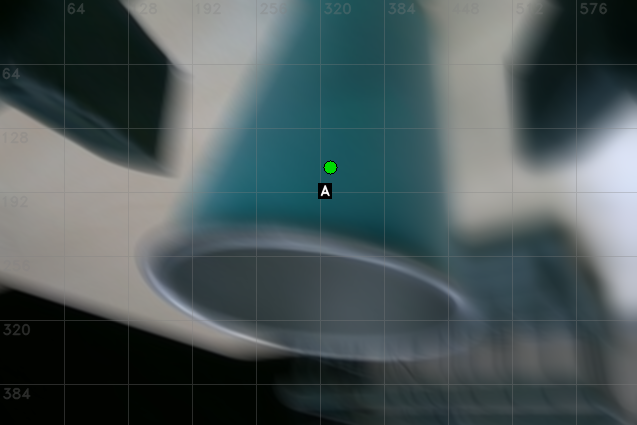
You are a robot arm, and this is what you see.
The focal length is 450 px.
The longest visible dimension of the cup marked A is 10.7 cm.
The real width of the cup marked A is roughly 7.0 cm.
